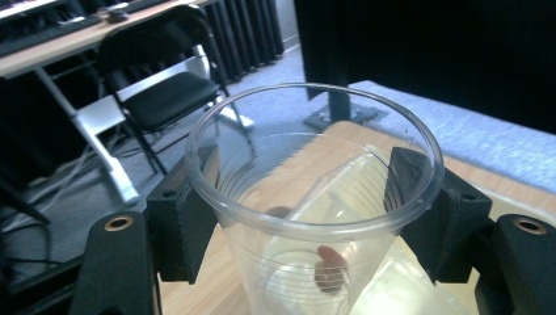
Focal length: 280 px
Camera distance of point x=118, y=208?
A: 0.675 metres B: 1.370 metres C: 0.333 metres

B: 1.370 metres

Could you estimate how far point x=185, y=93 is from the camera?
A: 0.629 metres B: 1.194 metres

B: 1.194 metres

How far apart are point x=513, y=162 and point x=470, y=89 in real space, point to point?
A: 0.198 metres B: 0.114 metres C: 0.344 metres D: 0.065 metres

C: 0.344 metres

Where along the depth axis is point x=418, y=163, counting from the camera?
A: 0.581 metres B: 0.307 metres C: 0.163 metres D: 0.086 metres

D: 0.086 metres

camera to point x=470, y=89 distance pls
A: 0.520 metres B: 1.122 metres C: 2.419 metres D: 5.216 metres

B: 1.122 metres

